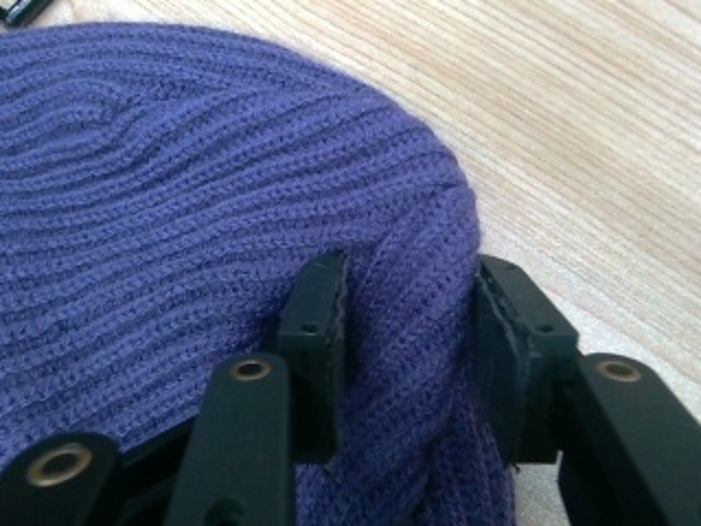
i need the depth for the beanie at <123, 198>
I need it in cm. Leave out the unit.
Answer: 10.3
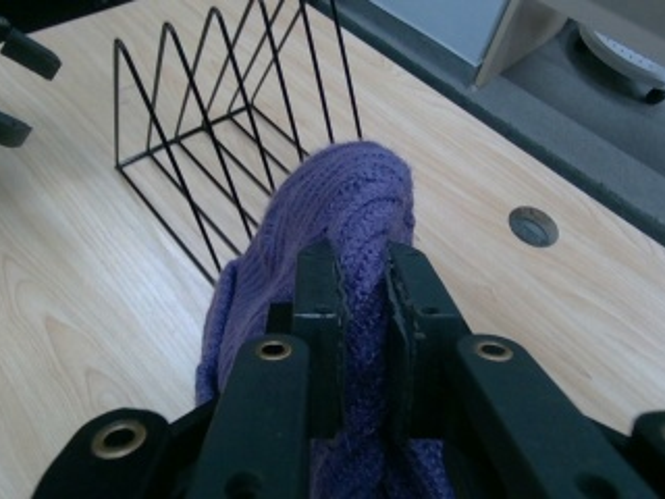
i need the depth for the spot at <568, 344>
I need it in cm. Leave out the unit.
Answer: 37.4
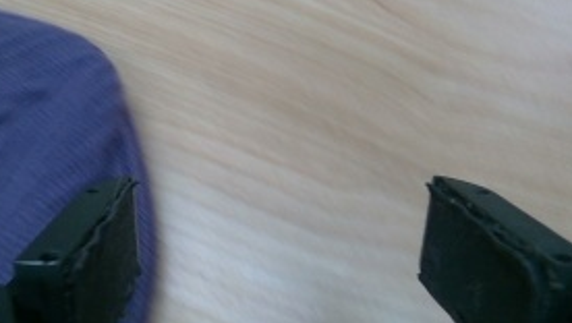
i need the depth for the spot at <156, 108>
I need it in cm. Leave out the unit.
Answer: 17.0
